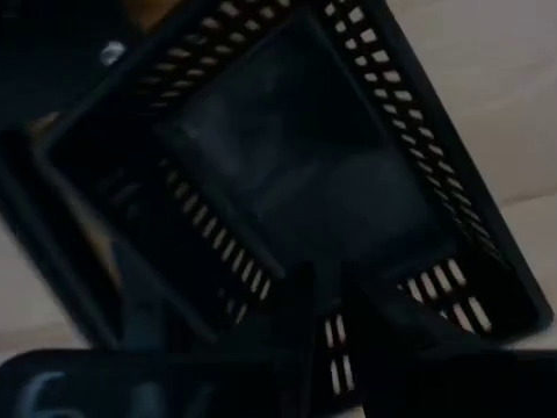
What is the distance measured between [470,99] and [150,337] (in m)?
0.172

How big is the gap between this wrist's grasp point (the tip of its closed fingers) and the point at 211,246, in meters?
0.079

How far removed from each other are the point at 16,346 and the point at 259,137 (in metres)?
0.212

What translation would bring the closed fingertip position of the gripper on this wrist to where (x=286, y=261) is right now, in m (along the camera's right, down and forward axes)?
(-0.012, 0.007, 0.083)

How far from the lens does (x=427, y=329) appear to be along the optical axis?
6.4 cm

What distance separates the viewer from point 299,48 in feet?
0.490

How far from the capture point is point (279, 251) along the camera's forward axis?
0.624 ft

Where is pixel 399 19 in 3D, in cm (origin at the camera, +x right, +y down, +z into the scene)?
(4.7, -7.3, 14.2)

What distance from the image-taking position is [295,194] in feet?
0.578

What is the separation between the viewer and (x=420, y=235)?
0.177 metres

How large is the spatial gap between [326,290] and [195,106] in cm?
11.1

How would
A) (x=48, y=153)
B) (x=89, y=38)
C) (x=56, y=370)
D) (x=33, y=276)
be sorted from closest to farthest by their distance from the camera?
(x=56, y=370) → (x=48, y=153) → (x=89, y=38) → (x=33, y=276)

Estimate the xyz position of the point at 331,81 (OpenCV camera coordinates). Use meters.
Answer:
(0.022, -0.052, 0.153)

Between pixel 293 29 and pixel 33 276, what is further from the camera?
pixel 33 276

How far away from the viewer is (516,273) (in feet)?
0.388

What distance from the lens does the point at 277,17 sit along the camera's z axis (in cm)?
14.3

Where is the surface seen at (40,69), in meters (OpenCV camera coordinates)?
(-0.096, -0.056, 0.156)

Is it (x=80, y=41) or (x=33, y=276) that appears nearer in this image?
(x=80, y=41)

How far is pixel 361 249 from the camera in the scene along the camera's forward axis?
18.4cm

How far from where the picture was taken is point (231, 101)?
0.162m

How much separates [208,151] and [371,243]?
0.089m

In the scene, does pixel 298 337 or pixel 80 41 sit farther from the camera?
pixel 80 41

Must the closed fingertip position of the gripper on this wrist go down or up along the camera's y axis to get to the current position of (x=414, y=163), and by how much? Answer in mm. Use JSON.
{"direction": "up", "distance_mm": 40}

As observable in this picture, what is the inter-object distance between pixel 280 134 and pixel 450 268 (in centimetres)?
10.4

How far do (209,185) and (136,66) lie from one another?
7.6 centimetres

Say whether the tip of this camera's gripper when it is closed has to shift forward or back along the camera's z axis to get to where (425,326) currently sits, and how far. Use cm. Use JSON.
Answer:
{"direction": "back", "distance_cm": 4.4}

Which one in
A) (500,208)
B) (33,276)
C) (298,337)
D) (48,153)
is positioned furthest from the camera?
(33,276)
